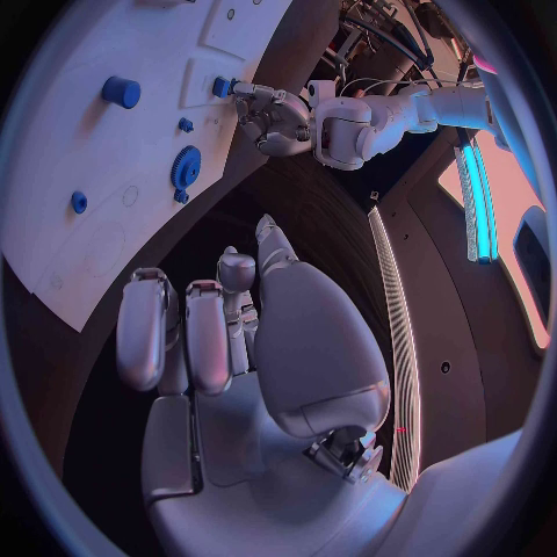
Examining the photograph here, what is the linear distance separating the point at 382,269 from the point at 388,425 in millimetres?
1537

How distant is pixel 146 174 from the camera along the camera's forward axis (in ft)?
0.462

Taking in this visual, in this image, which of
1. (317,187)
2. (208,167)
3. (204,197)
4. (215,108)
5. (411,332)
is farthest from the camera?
(317,187)

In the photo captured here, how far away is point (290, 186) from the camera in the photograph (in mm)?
1335

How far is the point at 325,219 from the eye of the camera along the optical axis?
1.412 meters

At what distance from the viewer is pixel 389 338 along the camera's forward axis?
1172 mm

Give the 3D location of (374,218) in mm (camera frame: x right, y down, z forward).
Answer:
(1908, -905, 2543)

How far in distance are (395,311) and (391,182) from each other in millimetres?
2386

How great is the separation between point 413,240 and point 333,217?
112.7 centimetres

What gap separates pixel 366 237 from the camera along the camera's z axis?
2.000 metres

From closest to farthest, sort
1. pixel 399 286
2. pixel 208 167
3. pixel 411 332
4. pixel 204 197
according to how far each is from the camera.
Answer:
pixel 208 167 < pixel 204 197 < pixel 411 332 < pixel 399 286

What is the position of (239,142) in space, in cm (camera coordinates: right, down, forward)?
(-8.6, -27.5, 33.5)

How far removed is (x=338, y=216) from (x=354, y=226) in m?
0.382

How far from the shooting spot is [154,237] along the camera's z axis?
23.5 cm

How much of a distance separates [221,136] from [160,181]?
143mm

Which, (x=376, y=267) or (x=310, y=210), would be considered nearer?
(x=310, y=210)

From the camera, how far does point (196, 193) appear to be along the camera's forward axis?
291 mm

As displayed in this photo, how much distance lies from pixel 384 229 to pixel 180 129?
110.95 inches

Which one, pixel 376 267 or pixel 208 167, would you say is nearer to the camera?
pixel 208 167

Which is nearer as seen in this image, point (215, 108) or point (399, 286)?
point (215, 108)

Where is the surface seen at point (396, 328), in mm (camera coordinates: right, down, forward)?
(1180, 391, 1210)

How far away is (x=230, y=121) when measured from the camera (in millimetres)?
237

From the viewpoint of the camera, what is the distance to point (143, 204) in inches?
6.36
